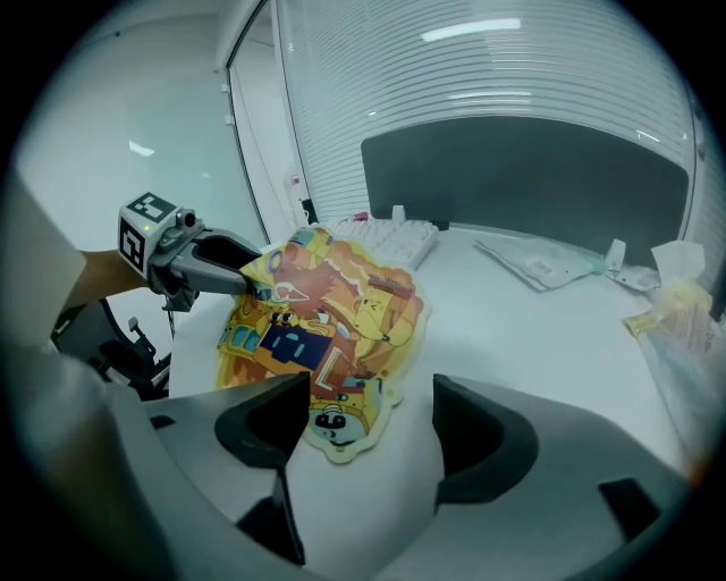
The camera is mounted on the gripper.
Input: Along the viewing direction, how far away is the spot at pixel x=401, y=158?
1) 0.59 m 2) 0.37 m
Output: 2
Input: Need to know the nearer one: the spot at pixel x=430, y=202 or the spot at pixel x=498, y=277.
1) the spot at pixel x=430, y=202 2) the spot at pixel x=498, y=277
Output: 2
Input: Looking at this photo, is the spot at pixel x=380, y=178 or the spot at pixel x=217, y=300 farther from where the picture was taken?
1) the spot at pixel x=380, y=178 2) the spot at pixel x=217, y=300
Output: 1
